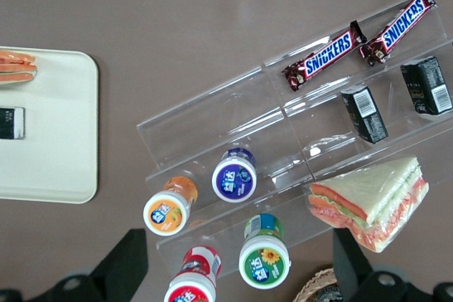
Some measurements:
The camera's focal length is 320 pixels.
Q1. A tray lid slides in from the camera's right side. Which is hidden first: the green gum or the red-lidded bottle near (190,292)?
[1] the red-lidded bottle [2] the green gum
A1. [2] the green gum

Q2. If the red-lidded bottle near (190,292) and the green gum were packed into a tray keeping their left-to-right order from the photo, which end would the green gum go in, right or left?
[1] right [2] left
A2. [1] right

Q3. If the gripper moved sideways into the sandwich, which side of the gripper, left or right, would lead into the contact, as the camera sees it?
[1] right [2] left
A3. [1] right

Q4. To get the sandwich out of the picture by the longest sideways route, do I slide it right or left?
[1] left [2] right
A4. [1] left

